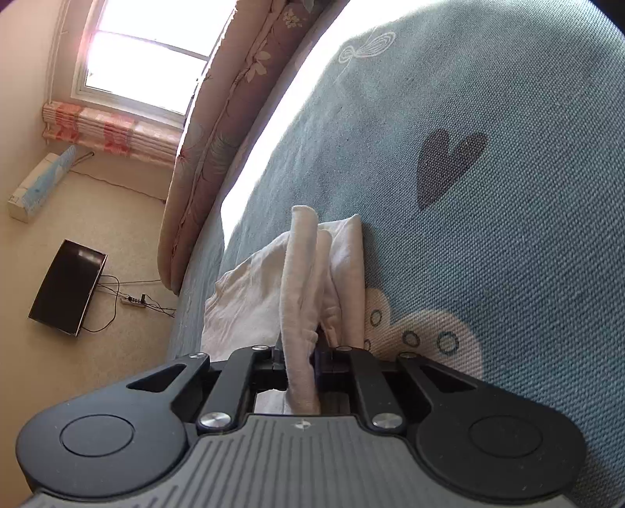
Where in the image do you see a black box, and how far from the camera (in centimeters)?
[66,289], 159.1 centimeters

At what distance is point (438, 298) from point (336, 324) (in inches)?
1.89

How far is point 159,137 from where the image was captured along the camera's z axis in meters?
2.196

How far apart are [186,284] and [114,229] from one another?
1613mm

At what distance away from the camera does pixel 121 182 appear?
2.393 metres

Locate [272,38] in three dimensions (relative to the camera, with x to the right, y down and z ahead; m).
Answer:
(-0.085, -0.646, 0.629)

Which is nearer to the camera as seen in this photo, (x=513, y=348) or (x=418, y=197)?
(x=513, y=348)

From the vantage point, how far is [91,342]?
5.243 ft

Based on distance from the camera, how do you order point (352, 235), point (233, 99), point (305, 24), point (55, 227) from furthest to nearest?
1. point (55, 227)
2. point (233, 99)
3. point (305, 24)
4. point (352, 235)

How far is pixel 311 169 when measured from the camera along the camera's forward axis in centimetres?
24.1

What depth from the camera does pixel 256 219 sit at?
372 millimetres

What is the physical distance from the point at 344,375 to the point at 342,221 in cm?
9.1

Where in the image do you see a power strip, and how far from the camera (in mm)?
(132, 299), 1929 mm

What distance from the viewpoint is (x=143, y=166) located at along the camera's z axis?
2.479 metres

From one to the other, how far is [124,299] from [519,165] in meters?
2.349

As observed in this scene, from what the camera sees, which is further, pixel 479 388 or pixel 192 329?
pixel 192 329

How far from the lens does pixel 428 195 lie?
4.27 inches

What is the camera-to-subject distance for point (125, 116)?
6.811ft

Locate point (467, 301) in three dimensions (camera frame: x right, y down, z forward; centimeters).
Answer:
(5.2, 1.0, 8.1)

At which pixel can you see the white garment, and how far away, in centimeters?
[300, 281], 11.6 centimeters
